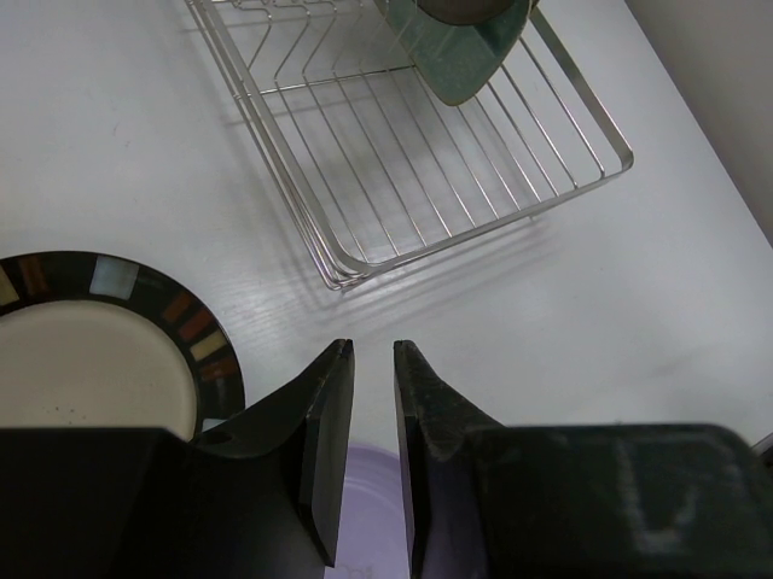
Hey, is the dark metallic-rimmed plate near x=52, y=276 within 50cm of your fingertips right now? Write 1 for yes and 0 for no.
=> 1
